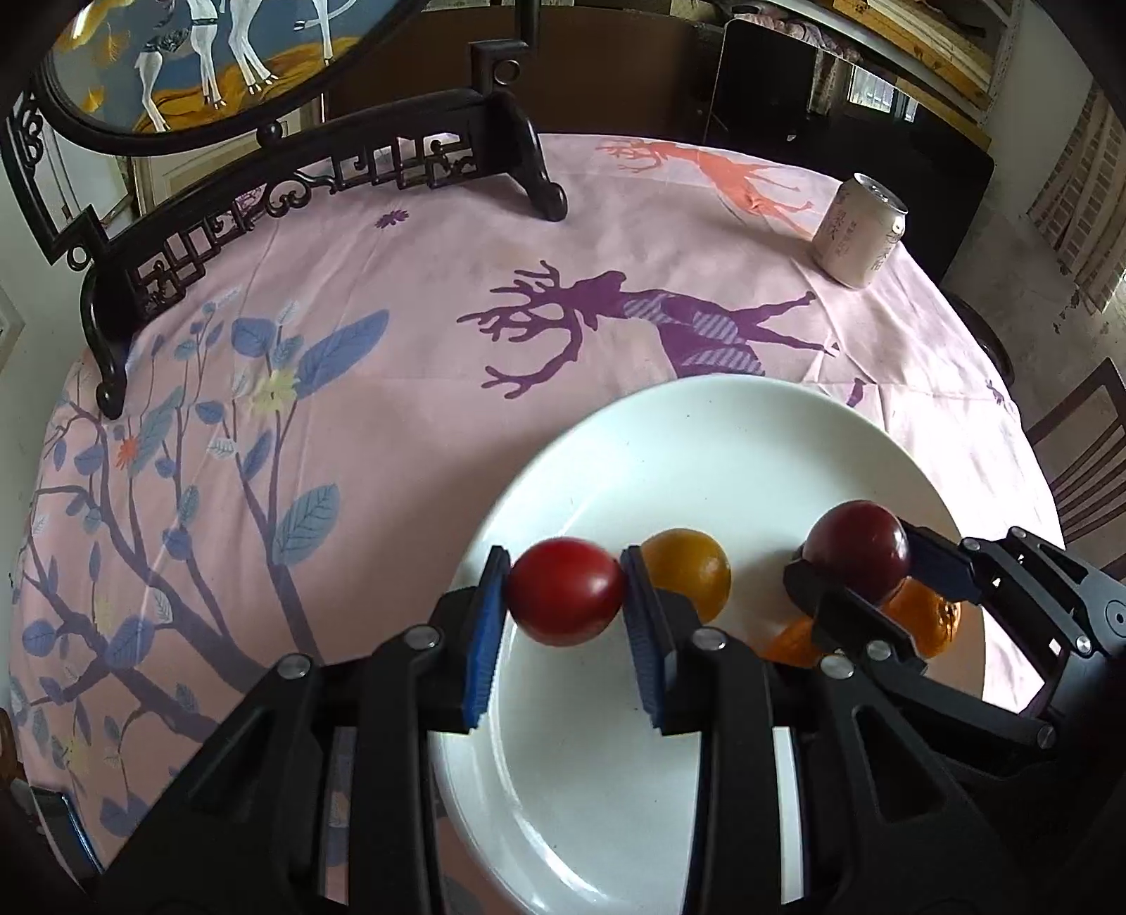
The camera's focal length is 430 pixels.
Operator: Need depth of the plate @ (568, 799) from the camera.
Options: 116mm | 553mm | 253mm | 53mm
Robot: 116mm
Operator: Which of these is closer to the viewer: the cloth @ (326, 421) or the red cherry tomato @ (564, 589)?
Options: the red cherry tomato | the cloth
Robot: the red cherry tomato
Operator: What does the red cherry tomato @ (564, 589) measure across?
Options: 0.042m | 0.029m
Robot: 0.029m
